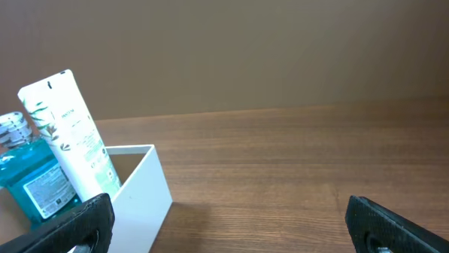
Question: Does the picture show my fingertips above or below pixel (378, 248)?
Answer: above

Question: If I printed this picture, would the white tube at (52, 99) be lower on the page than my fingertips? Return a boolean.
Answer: false

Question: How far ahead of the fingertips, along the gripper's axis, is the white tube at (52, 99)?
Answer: approximately 16.4 centimetres

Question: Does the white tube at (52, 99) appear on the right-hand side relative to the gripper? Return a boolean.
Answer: false

